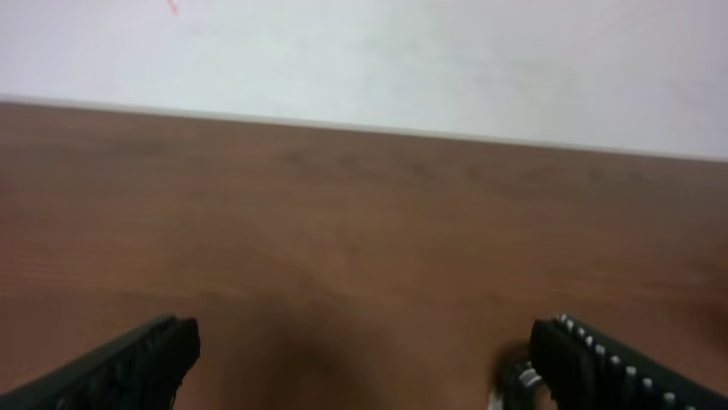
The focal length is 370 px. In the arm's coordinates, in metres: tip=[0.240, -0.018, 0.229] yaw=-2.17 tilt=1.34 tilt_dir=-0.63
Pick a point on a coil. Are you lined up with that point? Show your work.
Coil: at (513, 385)
Going straight down, the gripper lands: below the picture
Offset right in the picture ≈ 0.168 m
Offset up in the picture ≈ 0.099 m
Picture right, in the arm's axes = (cos(yaw), sin(yaw)) = (cos(-2.17), sin(-2.17)) = (-0.564, -0.826)
Picture up, in the arm's axes = (-sin(yaw), cos(yaw)) = (0.826, -0.564)
Move = offset right * picture right + offset up * picture up = 0.168 * (-0.564, -0.826) + 0.099 * (0.826, -0.564) = (-0.013, -0.195) m
Target = tip + move = (0.240, -0.018) + (-0.013, -0.195) = (0.227, -0.213) m
Length of the move = sqrt((-0.013)^2 + (-0.195)^2) = 0.195 m
Lined up (within 0.02 m)? 0.195 >= 0.02, so no
